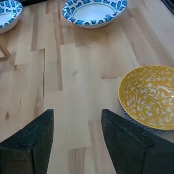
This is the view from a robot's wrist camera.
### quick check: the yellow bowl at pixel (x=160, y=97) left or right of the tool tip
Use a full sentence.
Relative to the end effector, the yellow bowl at pixel (x=160, y=97) falls on the right.

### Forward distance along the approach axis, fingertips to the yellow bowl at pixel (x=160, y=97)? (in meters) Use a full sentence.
The yellow bowl at pixel (x=160, y=97) lies ahead of the gripper tips, along the gripper axis, by 0.171m.

